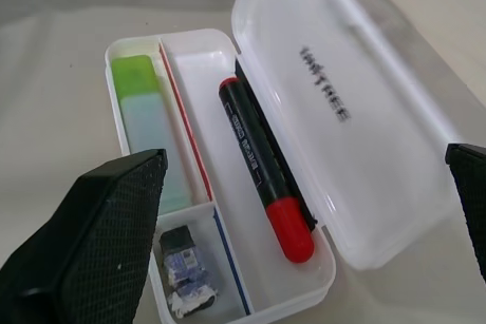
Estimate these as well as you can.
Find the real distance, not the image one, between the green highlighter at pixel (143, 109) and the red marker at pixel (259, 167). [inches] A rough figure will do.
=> 4 inches
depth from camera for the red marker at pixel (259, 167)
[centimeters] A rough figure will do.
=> 23 centimeters
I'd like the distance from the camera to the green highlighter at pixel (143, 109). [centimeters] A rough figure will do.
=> 27 centimeters
